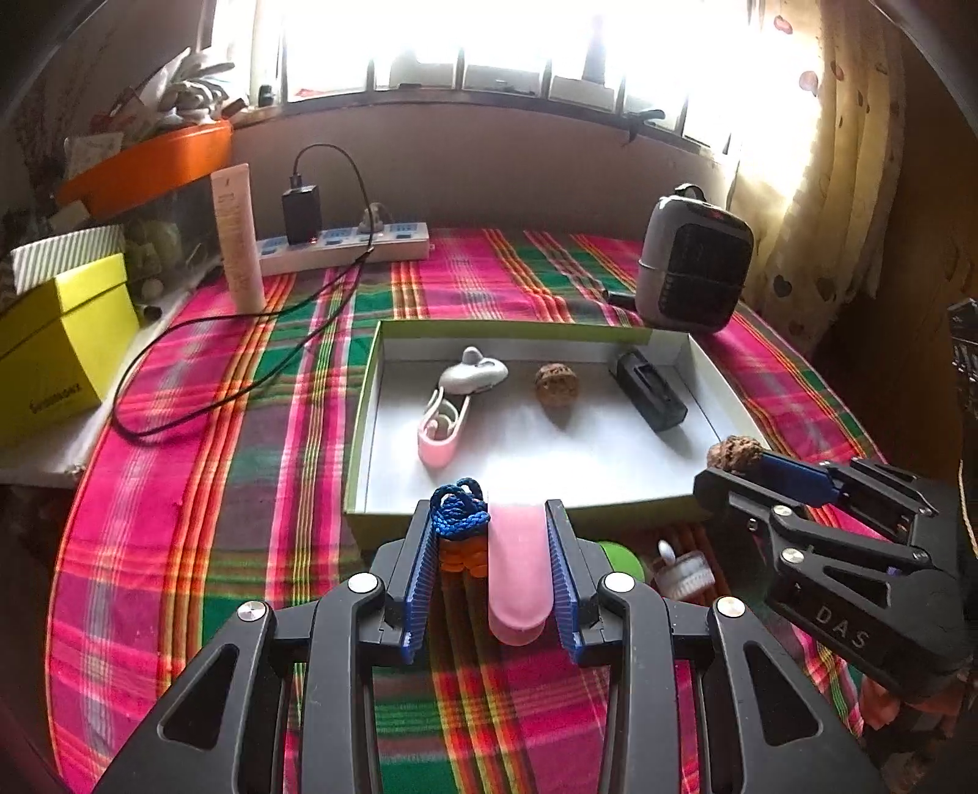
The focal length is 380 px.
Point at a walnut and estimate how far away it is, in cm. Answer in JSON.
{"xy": [558, 387], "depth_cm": 23.0}
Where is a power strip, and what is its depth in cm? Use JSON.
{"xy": [402, 240], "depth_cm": 38.4}
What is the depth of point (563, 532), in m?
0.10
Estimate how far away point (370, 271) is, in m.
0.37
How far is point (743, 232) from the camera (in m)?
0.27
